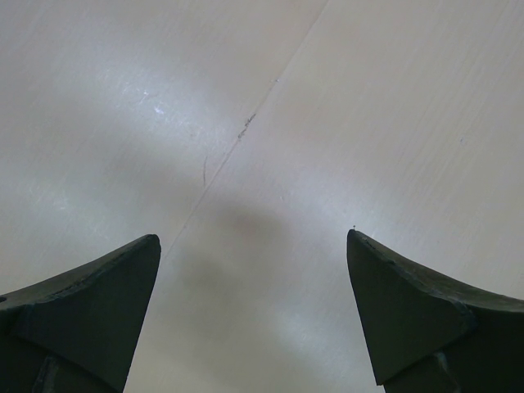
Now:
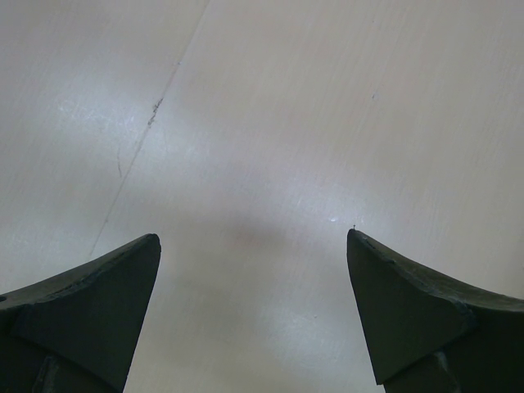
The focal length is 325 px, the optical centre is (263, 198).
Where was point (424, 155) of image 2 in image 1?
[501, 205]
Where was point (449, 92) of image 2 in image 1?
out of view
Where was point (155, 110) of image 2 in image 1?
[246, 125]
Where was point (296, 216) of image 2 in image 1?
hidden
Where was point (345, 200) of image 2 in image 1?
[417, 239]
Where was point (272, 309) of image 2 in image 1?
[329, 336]
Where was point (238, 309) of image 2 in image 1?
[298, 331]
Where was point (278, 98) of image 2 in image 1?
[367, 129]
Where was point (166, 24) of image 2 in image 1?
[269, 40]
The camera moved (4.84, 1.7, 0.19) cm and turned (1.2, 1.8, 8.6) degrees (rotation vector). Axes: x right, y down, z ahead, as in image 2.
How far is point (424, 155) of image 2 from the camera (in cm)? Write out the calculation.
In image 1: (501, 205)
Lens distortion: small
With the camera's turn undone = (501, 205) rotated by (-1.2, -1.8, -8.6) degrees = (485, 177)
Disparity in x = 485 − 424 = 61 px
Pixels from centre = 485 − 263 = 222 px
Depth = (focal length × move right − pixels from centre × move ahead) ÷ disparity = (325 × 4.84 − 222 × 0.19) ÷ 61 = (1573 − 42.18) ÷ 61 = 1530.82 ÷ 61 = 25.1 cm
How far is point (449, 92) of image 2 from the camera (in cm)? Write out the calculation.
In image 1: out of view, so can't triangulate
Estimated depth ≈ 25.3 cm
